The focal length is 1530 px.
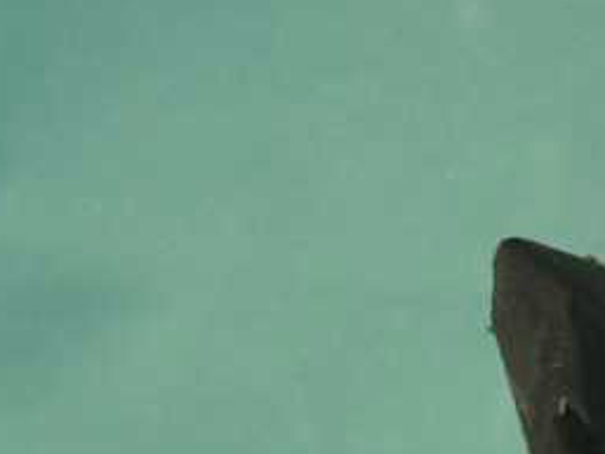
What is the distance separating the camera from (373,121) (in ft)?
1.18

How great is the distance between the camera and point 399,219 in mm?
366

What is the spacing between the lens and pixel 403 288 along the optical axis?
0.37 meters

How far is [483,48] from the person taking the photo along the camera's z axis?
1.154ft

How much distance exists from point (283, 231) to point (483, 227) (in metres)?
0.05

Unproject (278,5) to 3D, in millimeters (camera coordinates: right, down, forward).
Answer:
(-5, -51, 351)

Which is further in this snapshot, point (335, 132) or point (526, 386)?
point (335, 132)

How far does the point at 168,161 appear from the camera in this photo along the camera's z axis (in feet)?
1.20

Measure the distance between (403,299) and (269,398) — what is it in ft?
0.14

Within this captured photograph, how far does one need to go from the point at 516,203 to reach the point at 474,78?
0.03 metres

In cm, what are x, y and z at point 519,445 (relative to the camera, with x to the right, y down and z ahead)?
(5.4, 5.5, 38.4)

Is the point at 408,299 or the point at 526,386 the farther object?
the point at 408,299

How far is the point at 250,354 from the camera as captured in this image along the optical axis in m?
0.38

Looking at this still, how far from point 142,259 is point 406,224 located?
2.55 inches

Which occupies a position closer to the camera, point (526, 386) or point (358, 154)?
point (526, 386)

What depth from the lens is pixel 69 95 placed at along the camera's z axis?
36.0 cm

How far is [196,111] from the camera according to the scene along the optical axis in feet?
1.18

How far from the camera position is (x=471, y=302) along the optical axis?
372 millimetres

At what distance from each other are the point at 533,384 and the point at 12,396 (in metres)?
0.26

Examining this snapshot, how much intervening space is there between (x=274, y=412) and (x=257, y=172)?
0.207 feet

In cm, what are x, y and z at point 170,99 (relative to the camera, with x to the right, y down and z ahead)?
(-3.1, -3.0, 36.0)
